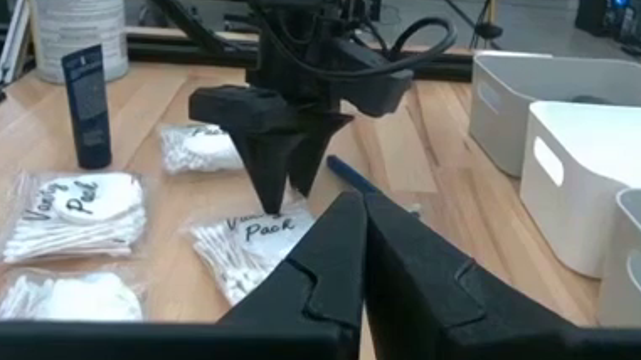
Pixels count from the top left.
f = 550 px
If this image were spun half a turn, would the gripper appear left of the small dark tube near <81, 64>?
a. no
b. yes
b

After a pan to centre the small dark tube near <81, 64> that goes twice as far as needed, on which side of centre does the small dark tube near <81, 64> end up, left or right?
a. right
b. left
a

